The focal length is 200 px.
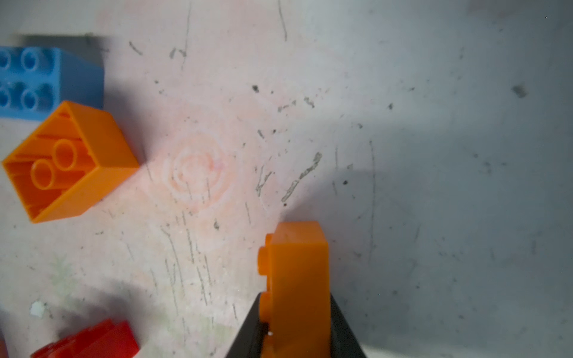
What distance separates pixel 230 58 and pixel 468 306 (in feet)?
0.499

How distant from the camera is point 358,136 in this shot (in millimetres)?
91

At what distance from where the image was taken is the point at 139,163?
0.111 meters

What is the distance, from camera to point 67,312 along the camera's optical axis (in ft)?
0.413

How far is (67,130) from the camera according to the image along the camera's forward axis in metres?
0.096

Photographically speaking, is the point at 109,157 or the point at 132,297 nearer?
the point at 109,157

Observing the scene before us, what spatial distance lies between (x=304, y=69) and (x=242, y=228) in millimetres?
78

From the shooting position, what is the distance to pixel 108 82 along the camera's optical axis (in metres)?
0.111

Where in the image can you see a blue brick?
(37, 80)

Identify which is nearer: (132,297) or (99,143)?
(99,143)

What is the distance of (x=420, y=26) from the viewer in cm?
8.5

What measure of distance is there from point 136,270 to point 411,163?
0.505ft

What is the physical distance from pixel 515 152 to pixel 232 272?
135mm

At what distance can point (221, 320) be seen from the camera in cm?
10.8

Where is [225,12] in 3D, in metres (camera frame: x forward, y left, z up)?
(0.099, 0.031, 0.079)

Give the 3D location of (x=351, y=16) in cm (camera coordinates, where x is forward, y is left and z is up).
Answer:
(8.9, -2.8, 7.0)

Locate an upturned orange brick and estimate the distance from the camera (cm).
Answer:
[71,160], 9.7 cm

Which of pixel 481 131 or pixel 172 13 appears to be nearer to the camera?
pixel 481 131

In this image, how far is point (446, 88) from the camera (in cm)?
8.4
